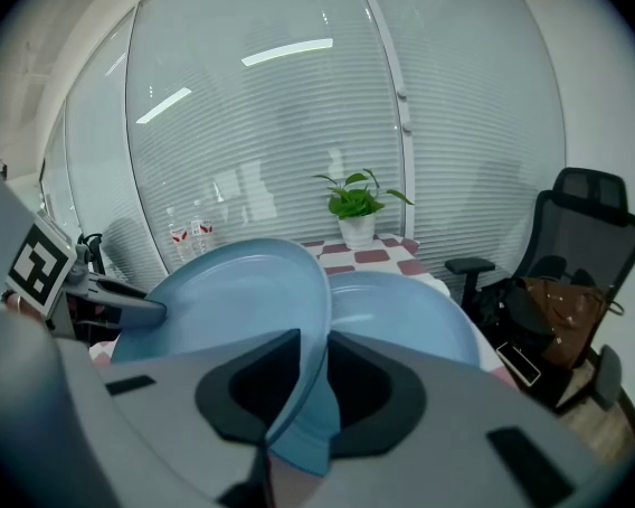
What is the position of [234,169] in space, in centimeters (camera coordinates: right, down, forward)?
(-27.8, -28.0, 49.5)

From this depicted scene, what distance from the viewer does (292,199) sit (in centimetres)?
53.1

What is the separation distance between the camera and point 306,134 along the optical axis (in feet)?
1.456

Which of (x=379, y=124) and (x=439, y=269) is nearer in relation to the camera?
(x=379, y=124)

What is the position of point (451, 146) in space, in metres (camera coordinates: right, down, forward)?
(0.431, -0.348, 0.401)

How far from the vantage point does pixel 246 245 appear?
0.685ft

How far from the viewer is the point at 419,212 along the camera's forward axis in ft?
1.652

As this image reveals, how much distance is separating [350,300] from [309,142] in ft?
1.518

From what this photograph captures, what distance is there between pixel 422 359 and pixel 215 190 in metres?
0.676

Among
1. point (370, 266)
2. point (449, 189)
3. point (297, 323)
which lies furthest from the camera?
point (449, 189)

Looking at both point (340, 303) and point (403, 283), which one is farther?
point (340, 303)

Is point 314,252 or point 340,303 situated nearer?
point 340,303

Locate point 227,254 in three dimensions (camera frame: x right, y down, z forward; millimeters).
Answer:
(-122, 1, 215)

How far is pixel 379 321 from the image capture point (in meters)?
0.210

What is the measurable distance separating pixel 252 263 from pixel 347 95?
0.539 m

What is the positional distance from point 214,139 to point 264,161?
20.4 centimetres

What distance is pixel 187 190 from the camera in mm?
526

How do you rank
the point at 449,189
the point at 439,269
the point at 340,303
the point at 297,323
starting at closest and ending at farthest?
the point at 297,323 → the point at 340,303 → the point at 449,189 → the point at 439,269

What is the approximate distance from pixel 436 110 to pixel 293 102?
0.444 m

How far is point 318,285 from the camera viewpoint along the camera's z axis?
146mm

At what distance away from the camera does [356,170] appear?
48.3 centimetres

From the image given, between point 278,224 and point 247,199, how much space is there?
0.450ft

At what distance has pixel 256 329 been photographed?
0.147m
